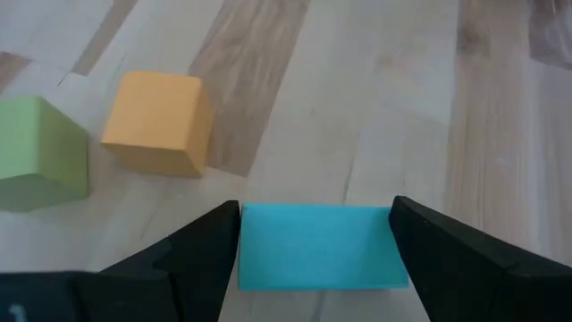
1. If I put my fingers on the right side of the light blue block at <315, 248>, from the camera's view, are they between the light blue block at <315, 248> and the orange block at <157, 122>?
no
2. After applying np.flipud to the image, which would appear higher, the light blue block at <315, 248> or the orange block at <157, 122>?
the light blue block
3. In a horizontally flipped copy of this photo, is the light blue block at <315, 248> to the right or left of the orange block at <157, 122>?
left
